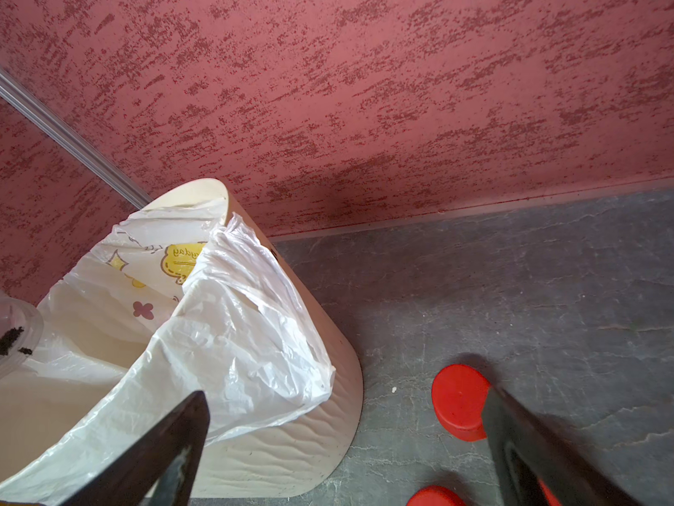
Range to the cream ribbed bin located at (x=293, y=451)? Around 28.2 cm
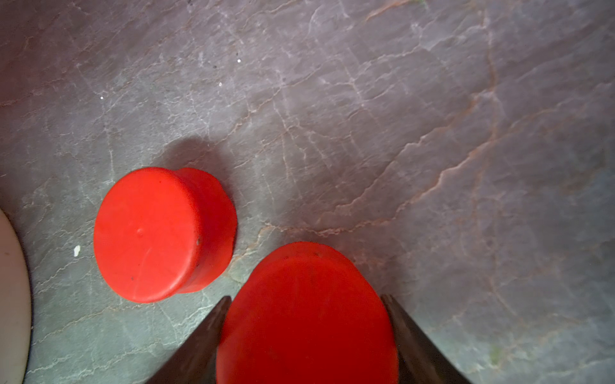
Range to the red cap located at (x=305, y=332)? Around 6.6 cm
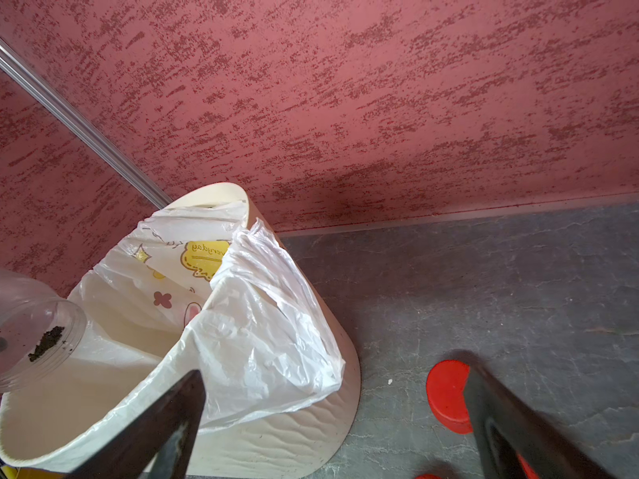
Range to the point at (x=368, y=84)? Around 39.5 cm
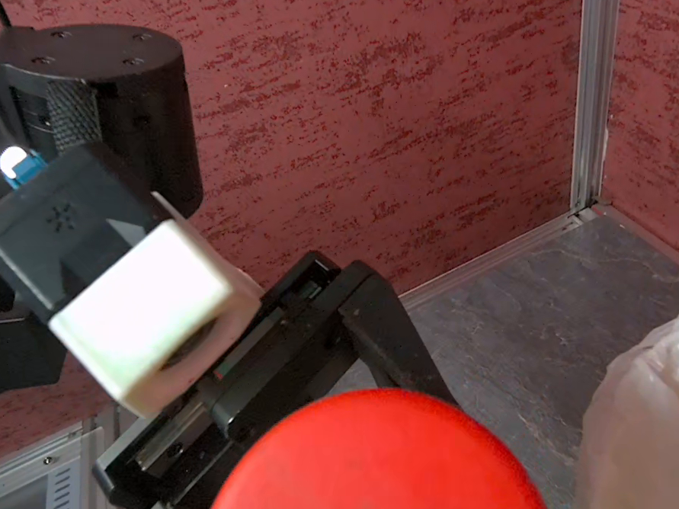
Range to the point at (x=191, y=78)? Around 55.1 cm
